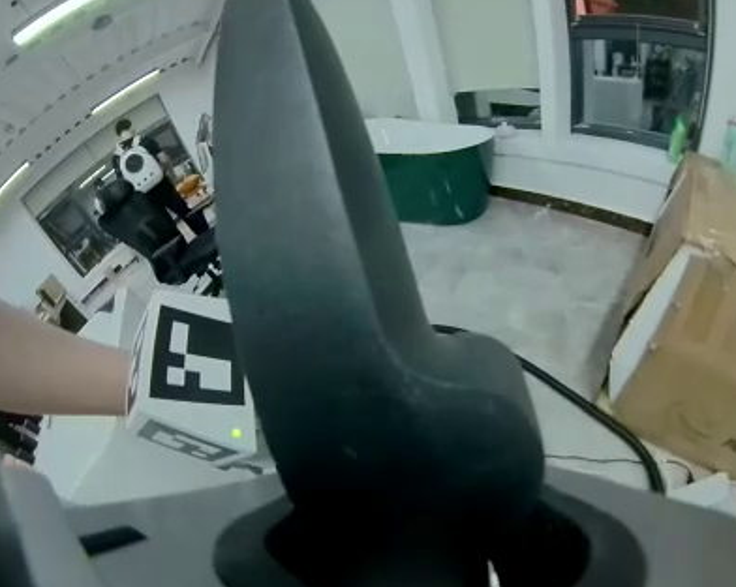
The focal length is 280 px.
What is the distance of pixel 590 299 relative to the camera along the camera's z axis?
0.993 meters

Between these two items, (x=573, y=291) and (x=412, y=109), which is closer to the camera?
(x=573, y=291)

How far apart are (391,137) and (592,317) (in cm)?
178.0

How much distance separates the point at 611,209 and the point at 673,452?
1.339 meters

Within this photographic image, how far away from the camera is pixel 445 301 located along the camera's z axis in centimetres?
130.5

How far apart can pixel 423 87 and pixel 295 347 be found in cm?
229.9

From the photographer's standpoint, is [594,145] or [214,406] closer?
[214,406]

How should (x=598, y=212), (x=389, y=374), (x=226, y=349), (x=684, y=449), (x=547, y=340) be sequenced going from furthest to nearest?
(x=598, y=212), (x=547, y=340), (x=684, y=449), (x=226, y=349), (x=389, y=374)

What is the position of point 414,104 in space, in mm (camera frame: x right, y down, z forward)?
(303, -1520, 2036)

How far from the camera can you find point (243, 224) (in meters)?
0.068

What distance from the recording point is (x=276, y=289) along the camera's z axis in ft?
0.211

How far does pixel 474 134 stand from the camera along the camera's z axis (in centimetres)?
155.3

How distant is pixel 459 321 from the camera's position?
118.9 centimetres

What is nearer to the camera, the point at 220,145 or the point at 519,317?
the point at 220,145

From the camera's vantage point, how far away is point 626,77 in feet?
2.993

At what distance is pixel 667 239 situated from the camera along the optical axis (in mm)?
377

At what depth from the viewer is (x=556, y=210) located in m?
1.520

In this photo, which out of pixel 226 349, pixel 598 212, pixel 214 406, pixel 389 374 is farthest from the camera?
pixel 598 212

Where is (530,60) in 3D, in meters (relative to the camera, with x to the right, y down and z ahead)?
(0.838, -1.369, 1.199)

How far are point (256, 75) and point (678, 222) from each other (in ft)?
2.279

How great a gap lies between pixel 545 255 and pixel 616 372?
87.2 cm

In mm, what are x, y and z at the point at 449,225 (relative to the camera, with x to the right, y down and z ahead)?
(519, -449, 1772)

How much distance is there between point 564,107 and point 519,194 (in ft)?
2.068
